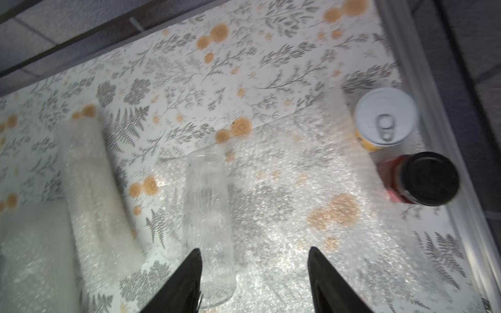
1. If sunlight bounced off a mirror at the black-lidded jar and landed on the vase, which way in the frame would the reflected light travel, left or right? Format: JSON
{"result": "left"}
2. Which direction word would guide someone correctly about where the black-lidded jar is relative to the vase, left or right? Format: JSON
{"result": "right"}
3. When rendering a z-buffer whose values increase with distance from the camera, which has the smaller value, the black-lidded jar or the vase? Format: JSON
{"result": "the black-lidded jar"}
